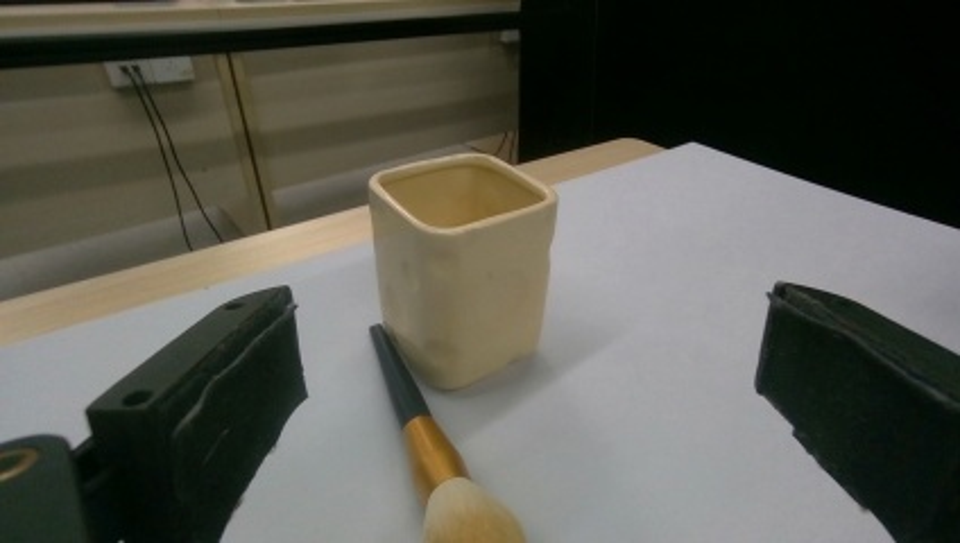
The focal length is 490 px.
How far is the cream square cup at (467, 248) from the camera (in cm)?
28.8
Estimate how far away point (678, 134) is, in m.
1.273
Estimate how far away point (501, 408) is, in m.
0.275
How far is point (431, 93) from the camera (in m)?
1.626
